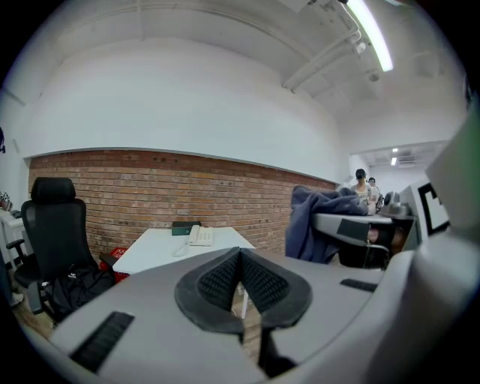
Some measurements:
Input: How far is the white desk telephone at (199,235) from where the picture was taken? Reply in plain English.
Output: The camera sees the white desk telephone at (199,235) at a depth of 75.8 centimeters.
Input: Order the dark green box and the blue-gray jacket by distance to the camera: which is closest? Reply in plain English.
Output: Of the two, the dark green box and the blue-gray jacket, the one nearest the camera is the blue-gray jacket.
